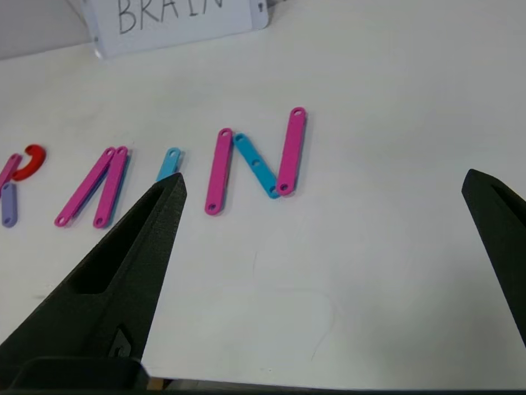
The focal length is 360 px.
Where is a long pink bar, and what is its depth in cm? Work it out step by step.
Position in the image: (100, 167)
Edges: (58, 226), (113, 148)
Size in the image = sqrt((113 - 58)**2 + (226 - 148)**2) = 95 px
True size ~ 12.8 cm
Distance = focal length * true size / size in the image = 360 * 12.8 / 95 = 48.5 cm
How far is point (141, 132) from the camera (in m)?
0.534
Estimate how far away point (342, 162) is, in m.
0.410
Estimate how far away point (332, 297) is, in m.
0.332
